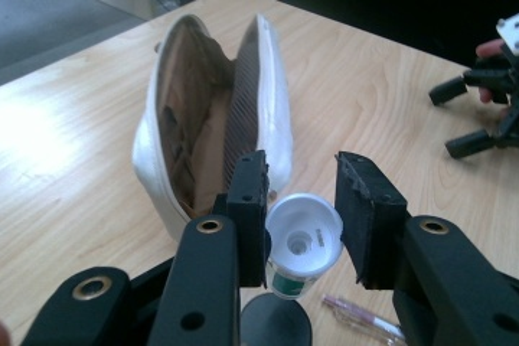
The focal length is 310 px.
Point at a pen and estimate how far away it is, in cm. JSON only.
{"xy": [352, 315], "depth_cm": 22.4}
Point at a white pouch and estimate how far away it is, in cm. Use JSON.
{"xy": [216, 117], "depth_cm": 34.2}
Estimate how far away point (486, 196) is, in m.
0.31
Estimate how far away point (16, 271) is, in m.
0.22
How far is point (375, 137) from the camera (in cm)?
35.5
